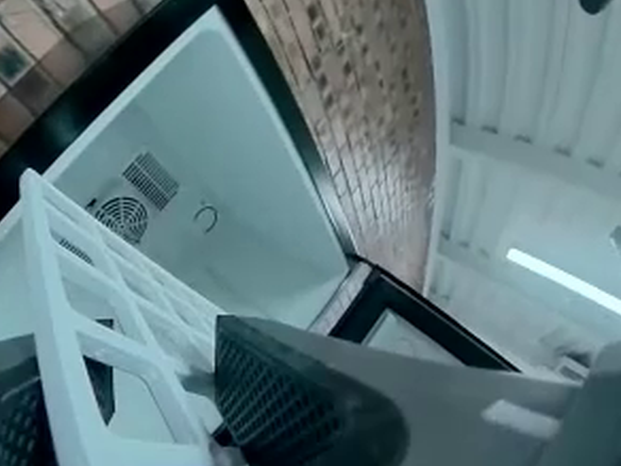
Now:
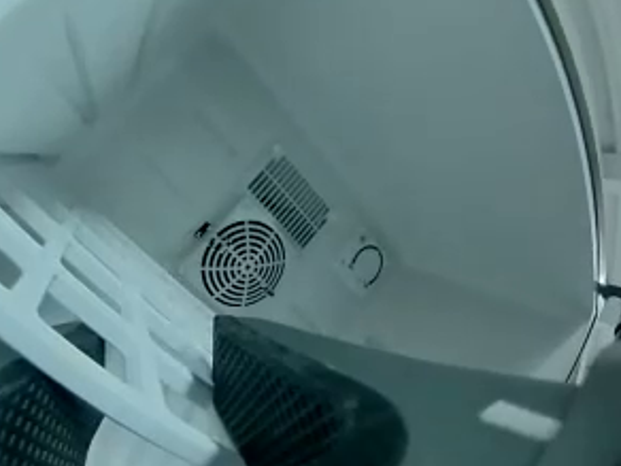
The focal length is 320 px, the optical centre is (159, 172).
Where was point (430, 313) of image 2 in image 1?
[246, 253]
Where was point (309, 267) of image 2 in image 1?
[165, 222]
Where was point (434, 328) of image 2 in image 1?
[247, 263]
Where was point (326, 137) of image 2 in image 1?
[178, 141]
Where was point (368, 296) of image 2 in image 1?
[207, 239]
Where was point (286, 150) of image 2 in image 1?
[149, 148]
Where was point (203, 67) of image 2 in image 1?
hidden
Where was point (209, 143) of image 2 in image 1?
[96, 148]
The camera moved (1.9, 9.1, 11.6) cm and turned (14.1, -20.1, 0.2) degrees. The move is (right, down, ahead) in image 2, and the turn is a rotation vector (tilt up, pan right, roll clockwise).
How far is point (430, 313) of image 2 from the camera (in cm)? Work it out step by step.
In image 1: (246, 253)
Lens distortion: too large to triangulate
Estimated depth: about 24.8 cm
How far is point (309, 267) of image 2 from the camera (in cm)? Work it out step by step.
In image 1: (165, 222)
Lens distortion: too large to triangulate
Estimated depth: about 29.1 cm
